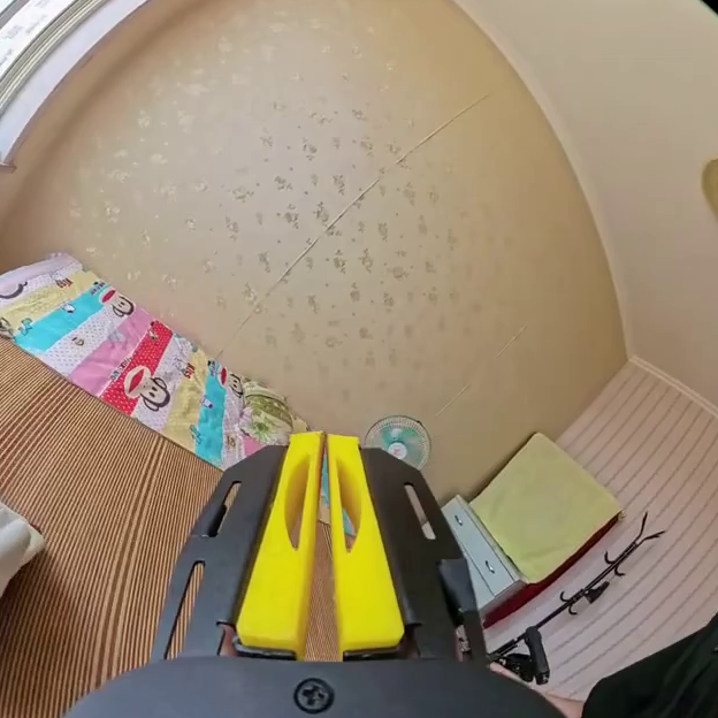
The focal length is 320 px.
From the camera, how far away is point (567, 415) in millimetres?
2942

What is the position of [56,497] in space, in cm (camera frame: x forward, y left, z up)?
(48.0, 68.6, -26.7)

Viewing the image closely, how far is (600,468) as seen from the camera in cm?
248.4

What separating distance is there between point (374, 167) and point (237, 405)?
5.002 ft

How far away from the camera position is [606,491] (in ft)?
6.82

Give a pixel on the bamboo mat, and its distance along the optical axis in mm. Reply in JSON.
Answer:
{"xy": [106, 522], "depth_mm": 538}

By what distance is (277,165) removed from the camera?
158.7cm

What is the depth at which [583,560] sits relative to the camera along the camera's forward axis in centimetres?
201.6

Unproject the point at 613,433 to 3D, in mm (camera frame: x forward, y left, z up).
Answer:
(2622, -2558, -565)

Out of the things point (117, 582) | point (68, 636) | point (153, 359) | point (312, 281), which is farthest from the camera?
point (312, 281)

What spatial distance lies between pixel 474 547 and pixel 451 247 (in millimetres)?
2291

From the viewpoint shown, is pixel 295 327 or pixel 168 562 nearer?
pixel 168 562

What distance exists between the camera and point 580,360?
8.892 feet

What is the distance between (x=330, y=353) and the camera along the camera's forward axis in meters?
2.02

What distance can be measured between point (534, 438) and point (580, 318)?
1211 mm

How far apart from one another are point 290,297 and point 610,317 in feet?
9.54

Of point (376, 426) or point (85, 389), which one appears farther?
point (376, 426)

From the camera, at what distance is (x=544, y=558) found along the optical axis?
6.682 feet
